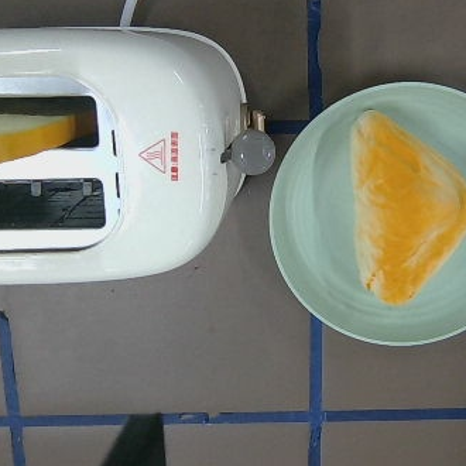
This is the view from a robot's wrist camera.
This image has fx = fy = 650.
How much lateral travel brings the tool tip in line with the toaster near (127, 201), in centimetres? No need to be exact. Should be 11 centimetres to the left.
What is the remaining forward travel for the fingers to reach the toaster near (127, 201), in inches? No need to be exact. About 7 inches.
